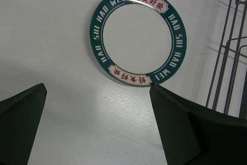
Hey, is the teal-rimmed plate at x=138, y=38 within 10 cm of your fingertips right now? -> no
